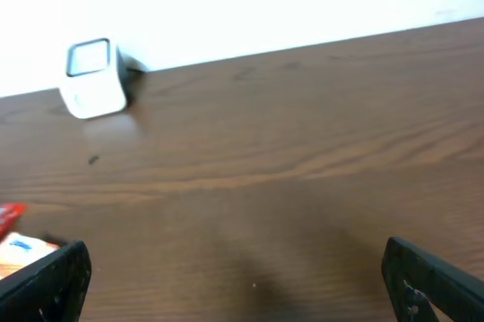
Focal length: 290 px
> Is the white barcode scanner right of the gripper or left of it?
left
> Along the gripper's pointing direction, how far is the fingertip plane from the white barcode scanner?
About 36.7 cm along the axis.
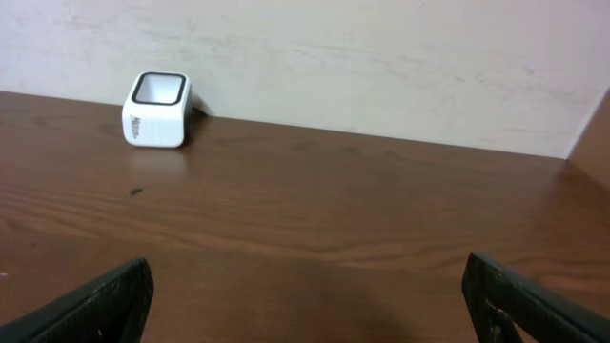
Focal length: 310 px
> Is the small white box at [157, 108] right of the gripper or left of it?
left
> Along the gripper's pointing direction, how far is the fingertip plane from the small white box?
About 38.0 cm along the axis.
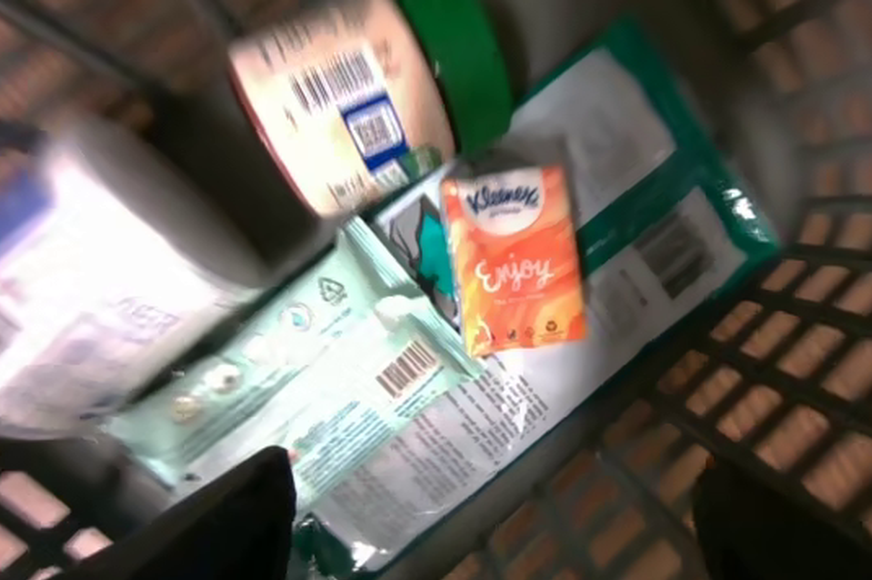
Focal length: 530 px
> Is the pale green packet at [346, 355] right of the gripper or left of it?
left
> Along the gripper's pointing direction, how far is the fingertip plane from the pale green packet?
About 11.4 cm along the axis.
